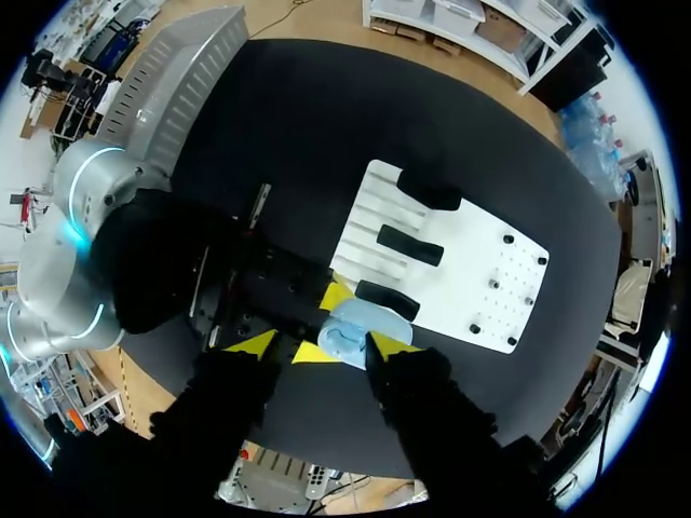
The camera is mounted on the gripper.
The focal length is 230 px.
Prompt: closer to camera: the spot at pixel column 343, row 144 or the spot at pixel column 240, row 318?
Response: spot at pixel column 240, row 318

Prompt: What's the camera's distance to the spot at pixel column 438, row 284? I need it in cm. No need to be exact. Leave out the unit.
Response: 24

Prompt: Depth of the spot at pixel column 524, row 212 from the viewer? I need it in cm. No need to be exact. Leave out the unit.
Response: 23

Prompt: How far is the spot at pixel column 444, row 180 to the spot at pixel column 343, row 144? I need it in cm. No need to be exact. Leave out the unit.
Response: 13

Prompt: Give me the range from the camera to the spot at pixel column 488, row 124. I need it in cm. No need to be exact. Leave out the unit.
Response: 23

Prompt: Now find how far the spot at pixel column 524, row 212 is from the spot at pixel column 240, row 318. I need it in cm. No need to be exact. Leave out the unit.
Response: 35

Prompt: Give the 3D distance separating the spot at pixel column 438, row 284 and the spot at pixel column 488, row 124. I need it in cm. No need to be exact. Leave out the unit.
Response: 24

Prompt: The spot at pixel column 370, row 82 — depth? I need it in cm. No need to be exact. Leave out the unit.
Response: 24

